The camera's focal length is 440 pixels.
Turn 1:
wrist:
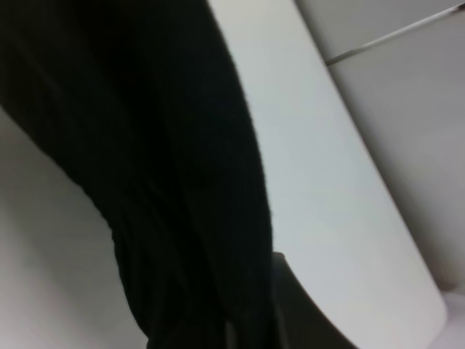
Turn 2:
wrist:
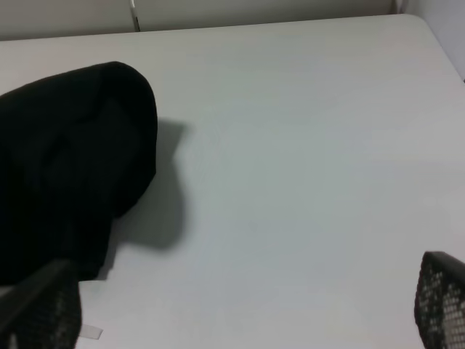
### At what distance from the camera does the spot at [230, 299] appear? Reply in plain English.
The scene depth at the spot at [230, 299] is 394 mm.

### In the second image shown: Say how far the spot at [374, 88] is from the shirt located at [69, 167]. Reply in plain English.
The shirt located at [69, 167] lies at a distance from the spot at [374, 88] of about 385 mm.

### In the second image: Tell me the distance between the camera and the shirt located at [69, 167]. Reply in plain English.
The shirt located at [69, 167] is at a depth of 403 mm.

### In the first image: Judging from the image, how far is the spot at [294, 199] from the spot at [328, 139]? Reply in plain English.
The estimated distance from the spot at [328, 139] to the spot at [294, 199] is 98 mm.

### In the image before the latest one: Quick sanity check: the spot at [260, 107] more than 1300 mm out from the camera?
no

